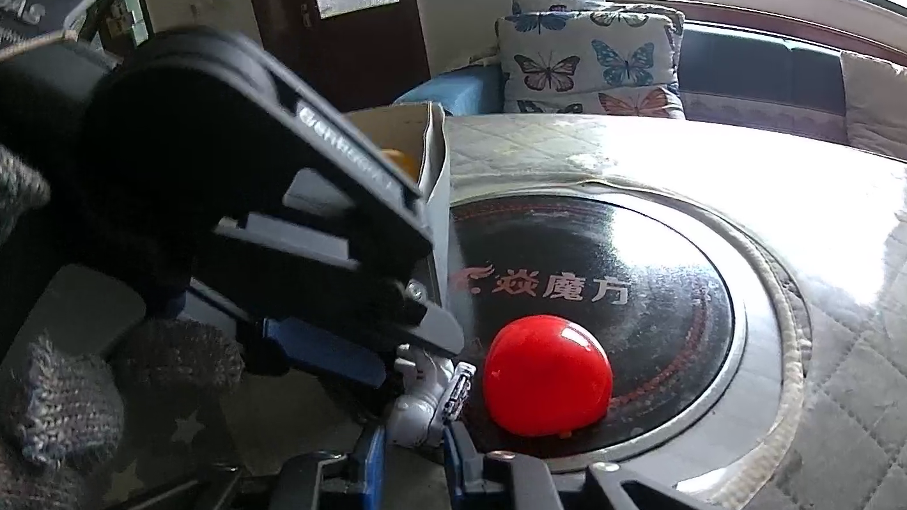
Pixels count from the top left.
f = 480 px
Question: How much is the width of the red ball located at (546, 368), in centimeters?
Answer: About 5.1 cm.

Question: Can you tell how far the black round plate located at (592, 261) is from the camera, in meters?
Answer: About 0.259 m.

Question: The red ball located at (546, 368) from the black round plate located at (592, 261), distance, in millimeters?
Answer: I get 115 mm.

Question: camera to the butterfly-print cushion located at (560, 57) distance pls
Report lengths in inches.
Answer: It's roughly 51.8 in from the lens.

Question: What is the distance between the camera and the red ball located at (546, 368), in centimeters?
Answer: Looks like 17.2 cm.

